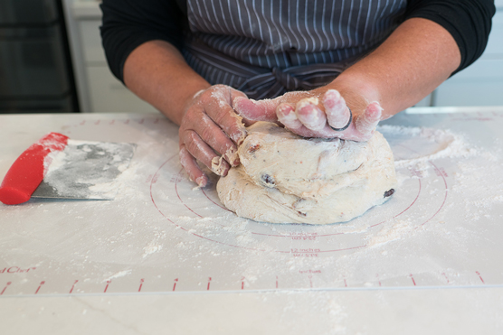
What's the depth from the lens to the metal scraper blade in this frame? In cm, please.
49.5
